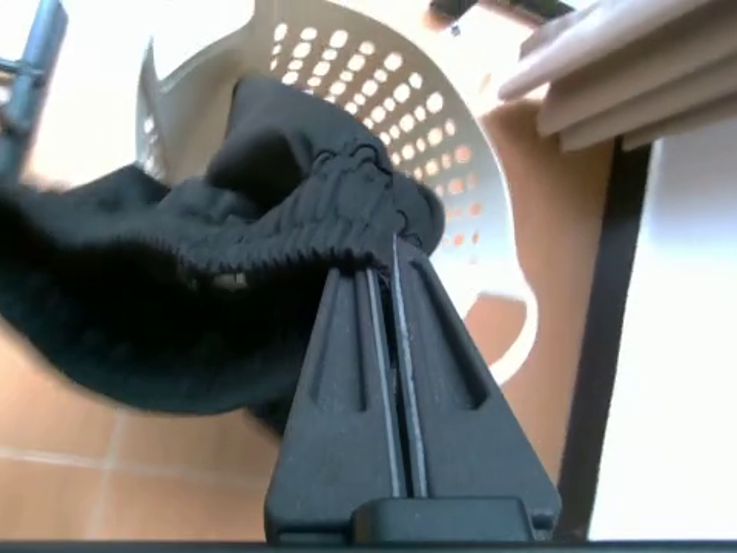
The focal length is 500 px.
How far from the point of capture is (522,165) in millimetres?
952

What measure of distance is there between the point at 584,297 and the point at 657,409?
239 millimetres

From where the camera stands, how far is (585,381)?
0.98 m

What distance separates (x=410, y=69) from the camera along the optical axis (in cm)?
59.5

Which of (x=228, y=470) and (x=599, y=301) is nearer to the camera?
(x=228, y=470)

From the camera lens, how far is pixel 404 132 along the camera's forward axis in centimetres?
66.4

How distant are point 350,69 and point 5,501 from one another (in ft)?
2.33

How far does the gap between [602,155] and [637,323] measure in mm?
344

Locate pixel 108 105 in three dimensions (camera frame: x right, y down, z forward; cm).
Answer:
(-37.0, -24.4, 68.4)

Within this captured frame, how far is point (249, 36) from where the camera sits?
503mm

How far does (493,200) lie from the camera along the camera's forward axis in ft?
1.97

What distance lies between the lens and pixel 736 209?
816mm

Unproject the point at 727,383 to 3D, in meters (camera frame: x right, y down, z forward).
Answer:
(0.546, 0.163, 0.782)

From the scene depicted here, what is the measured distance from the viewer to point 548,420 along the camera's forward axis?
3.119ft

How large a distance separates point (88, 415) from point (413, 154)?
1.876ft

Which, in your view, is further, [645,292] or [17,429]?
[645,292]

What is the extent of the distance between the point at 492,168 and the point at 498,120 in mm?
391

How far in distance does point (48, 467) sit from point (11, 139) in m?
0.44

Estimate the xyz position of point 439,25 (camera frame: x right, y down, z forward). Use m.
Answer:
(0.125, -0.441, 0.877)

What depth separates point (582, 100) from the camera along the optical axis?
0.84 meters
